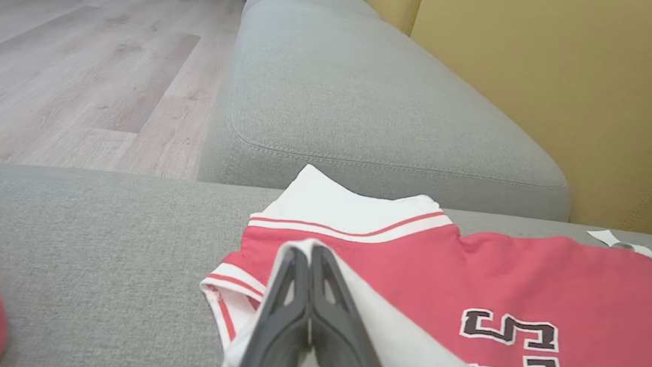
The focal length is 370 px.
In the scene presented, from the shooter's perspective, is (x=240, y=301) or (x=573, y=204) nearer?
(x=240, y=301)

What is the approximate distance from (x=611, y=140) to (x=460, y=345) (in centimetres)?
54.4

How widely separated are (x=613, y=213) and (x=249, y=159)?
0.545m

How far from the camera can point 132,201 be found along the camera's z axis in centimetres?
26.7

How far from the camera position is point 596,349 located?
216 mm

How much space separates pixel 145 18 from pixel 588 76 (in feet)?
7.509

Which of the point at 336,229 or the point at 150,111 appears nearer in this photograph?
the point at 336,229

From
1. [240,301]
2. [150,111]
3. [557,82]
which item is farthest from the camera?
[150,111]

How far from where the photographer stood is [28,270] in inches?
7.48

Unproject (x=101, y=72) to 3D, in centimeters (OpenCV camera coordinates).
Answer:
(-85.9, -42.6, 139.5)

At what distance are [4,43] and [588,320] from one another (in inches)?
80.16

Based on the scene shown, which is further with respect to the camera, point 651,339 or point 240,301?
point 651,339

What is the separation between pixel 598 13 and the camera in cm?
65.1

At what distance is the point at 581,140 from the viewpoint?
62.8 cm

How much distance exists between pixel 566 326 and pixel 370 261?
130mm

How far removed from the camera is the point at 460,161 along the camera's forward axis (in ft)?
1.714

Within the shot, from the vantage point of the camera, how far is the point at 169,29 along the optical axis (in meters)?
2.074

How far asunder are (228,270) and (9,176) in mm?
214

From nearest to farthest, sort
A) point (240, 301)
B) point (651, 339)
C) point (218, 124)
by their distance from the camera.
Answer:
point (240, 301)
point (651, 339)
point (218, 124)

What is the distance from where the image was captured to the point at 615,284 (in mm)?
283

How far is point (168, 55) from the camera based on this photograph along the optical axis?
1.704 m

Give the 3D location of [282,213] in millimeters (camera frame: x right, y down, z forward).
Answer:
(-33, 22, 272)

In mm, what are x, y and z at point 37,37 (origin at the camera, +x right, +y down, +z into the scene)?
(-1256, -639, 1569)
